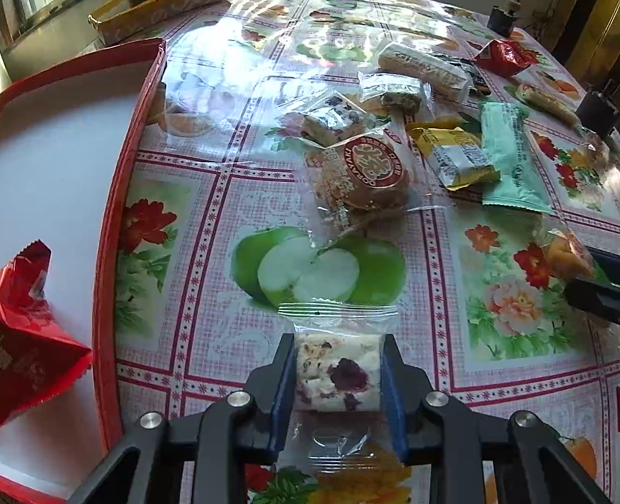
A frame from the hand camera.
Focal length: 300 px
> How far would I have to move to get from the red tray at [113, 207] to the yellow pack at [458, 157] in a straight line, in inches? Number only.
7.8
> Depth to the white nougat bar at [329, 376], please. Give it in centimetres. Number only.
10.5
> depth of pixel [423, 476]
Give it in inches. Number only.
3.8
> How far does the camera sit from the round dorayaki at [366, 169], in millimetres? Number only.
149
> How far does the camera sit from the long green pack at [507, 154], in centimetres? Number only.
17.6
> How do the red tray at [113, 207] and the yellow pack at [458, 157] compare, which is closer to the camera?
red tray
